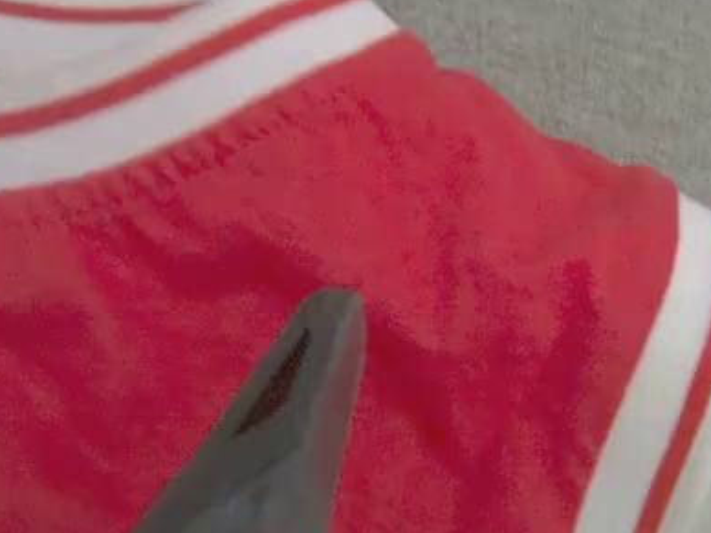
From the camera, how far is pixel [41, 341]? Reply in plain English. Pixel [41, 341] appears at a camera distance of 13.2 cm.
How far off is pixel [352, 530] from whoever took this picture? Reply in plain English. From the lens, pixel [352, 530] is about 13.0 cm away.
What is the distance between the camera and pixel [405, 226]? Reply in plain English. The camera is separated from pixel [405, 226] by 13.3 cm.
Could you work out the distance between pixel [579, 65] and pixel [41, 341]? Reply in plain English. A straight line from pixel [579, 65] to pixel [41, 341] would be 10.6 cm long.
